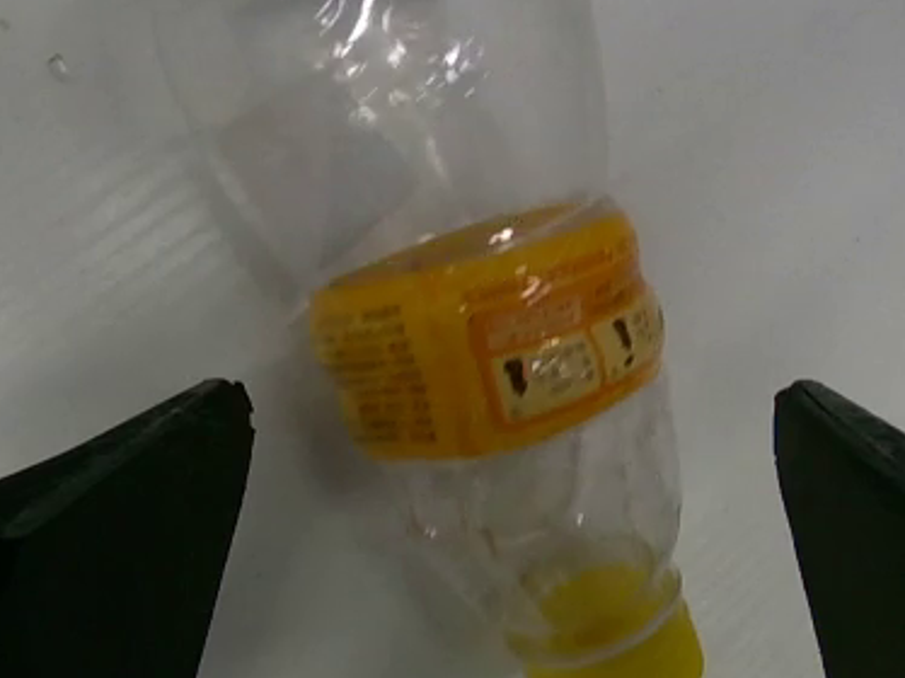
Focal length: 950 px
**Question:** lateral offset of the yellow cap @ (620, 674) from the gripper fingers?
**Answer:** right: 17 mm

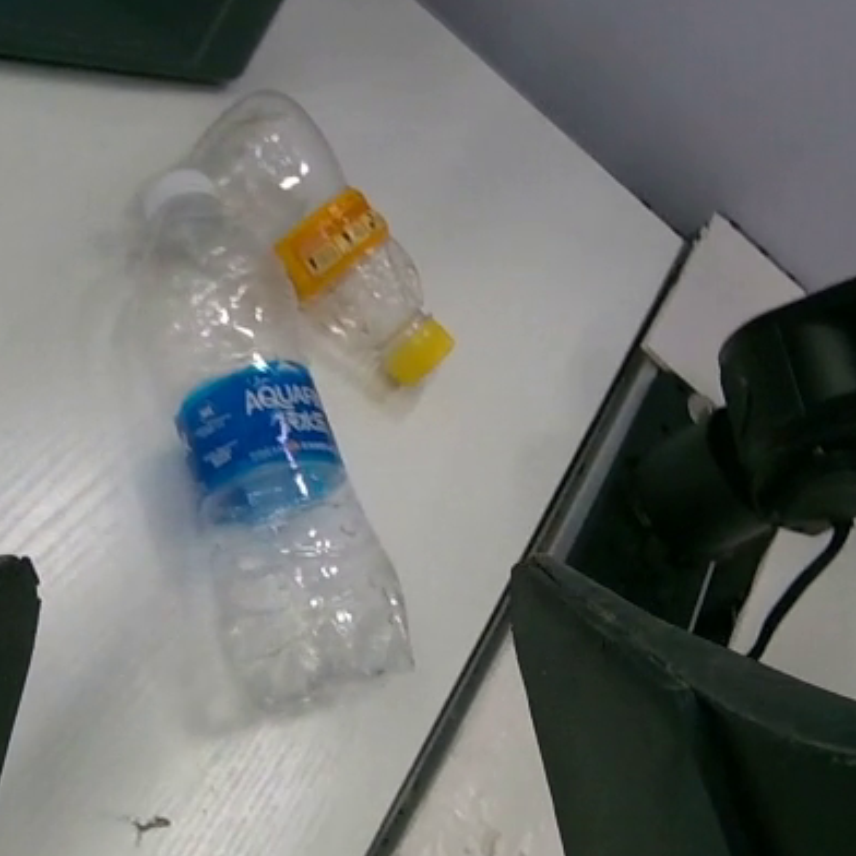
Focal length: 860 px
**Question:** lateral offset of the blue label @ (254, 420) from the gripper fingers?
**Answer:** left: 13 mm

